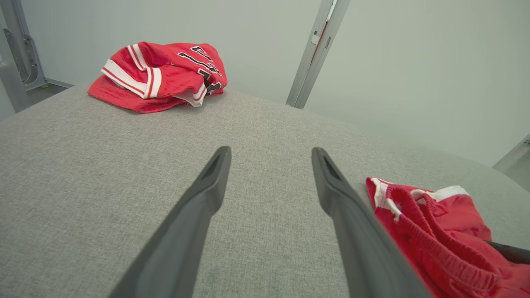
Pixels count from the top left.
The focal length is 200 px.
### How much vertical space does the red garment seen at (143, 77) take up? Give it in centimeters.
6.1

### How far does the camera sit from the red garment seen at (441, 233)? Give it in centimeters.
18.2

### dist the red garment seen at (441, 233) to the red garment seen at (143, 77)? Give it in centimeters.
41.6

